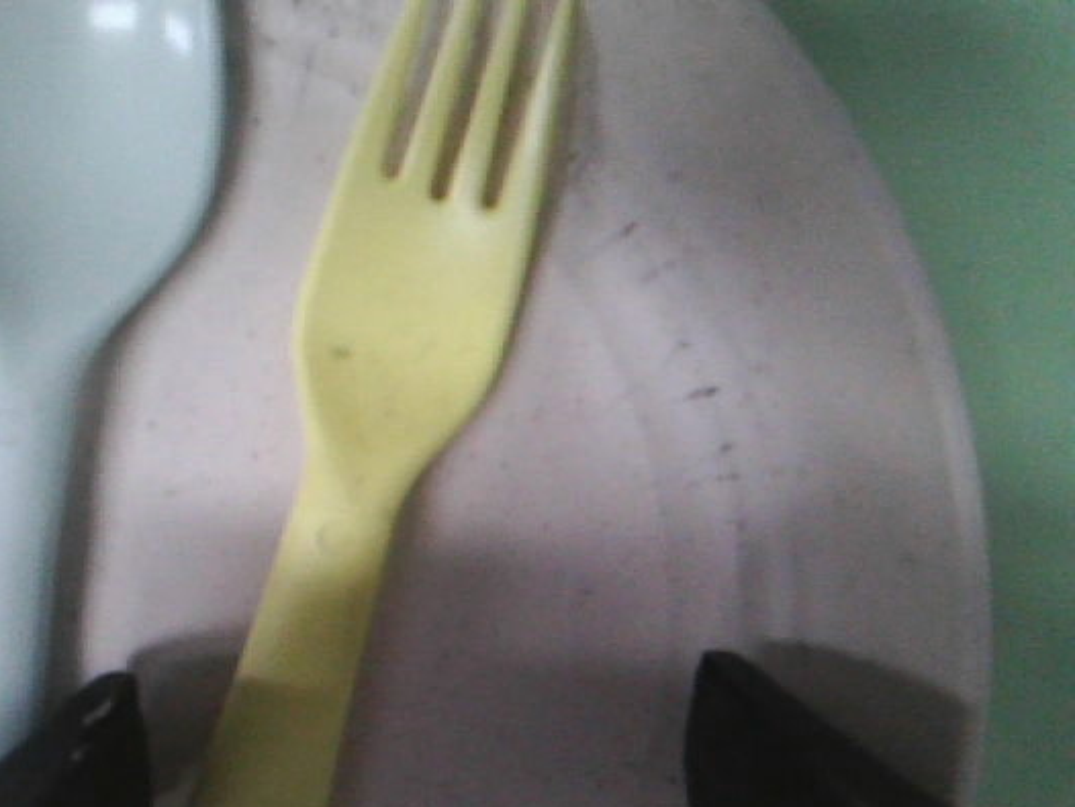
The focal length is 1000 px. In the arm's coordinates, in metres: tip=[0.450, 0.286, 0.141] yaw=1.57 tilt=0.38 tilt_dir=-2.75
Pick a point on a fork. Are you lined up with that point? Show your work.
Fork: at (413, 280)
Where the gripper would land: (448, 726)
Offset right in the picture ~ -0.002 m
Offset up in the picture ~ 0.053 m
Picture right, in the arm's axes = (cos(yaw), sin(yaw)) = (cos(1.57), sin(1.57)) = (0.001, 1.000)
Picture up, in the arm's axes = (-sin(yaw), cos(yaw)) = (-1.000, 0.001)
Move = offset right * picture right + offset up * picture up = -0.002 * (0.001, 1.000) + 0.053 * (-1.000, 0.001) = (-0.053, -0.002) m
Target = tip + move = (0.450, 0.286) + (-0.053, -0.002) = (0.397, 0.284) m
Distance to move = sqrt((-0.053)**2 + (-0.002)**2) = 0.053 m
Lined up (within 0.02 m)? 0.053 >= 0.02, so no
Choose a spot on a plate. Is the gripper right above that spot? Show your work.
Plate: at (718, 454)
Where the gripper would land: (448, 726)
Offset right in the picture ~ 0.032 m
Offset up in the picture ~ 0.032 m
Picture right, in the arm's axes = (cos(yaw), sin(yaw)) = (cos(1.57), sin(1.57)) = (0.001, 1.000)
Picture up, in the arm's axes = (-sin(yaw), cos(yaw)) = (-1.000, 0.001)
Move = offset right * picture right + offset up * picture up = 0.032 * (0.001, 1.000) + 0.032 * (-1.000, 0.001) = (-0.032, 0.032) m
Target = tip + move = (0.450, 0.286) + (-0.032, 0.032) = (0.418, 0.318) m
Distance to move = sqrt((-0.032)**2 + 0.032**2) = 0.045 m
Lined up (within 0.02 m)? 0.045 >= 0.02, so no
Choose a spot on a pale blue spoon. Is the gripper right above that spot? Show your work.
Pale blue spoon: at (74, 111)
Where the gripper would land: (448, 726)
Offset right in the picture ~ -0.040 m
Offset up in the picture ~ 0.073 m
Picture right, in the arm's axes = (cos(yaw), sin(yaw)) = (cos(1.57), sin(1.57)) = (0.001, 1.000)
Picture up, in the arm's axes = (-sin(yaw), cos(yaw)) = (-1.000, 0.001)
Move = offset right * picture right + offset up * picture up = -0.040 * (0.001, 1.000) + 0.073 * (-1.000, 0.001) = (-0.073, -0.040) m
Target = tip + move = (0.450, 0.286) + (-0.073, -0.040) = (0.377, 0.246) m
Distance to move = sqrt((-0.073)**2 + (-0.040)**2) = 0.083 m
Lined up (within 0.02 m)? 0.083 >= 0.02, so no
